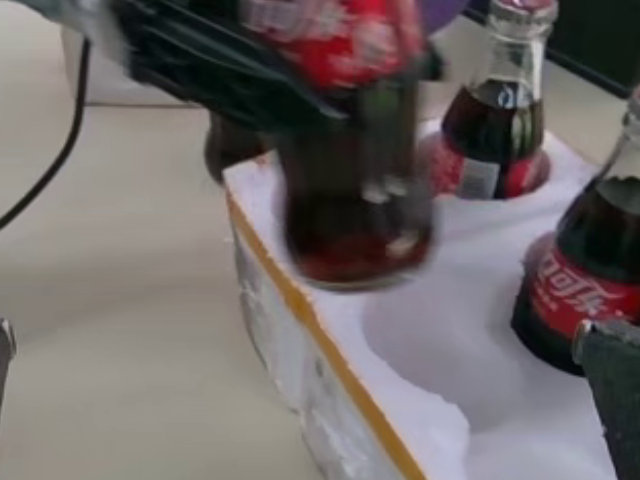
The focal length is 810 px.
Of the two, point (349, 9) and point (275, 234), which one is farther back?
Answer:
point (275, 234)
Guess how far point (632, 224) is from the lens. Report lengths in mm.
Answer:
324
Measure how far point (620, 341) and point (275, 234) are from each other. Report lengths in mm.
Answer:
259
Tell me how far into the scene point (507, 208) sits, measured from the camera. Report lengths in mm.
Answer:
404
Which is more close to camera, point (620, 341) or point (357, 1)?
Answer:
point (620, 341)
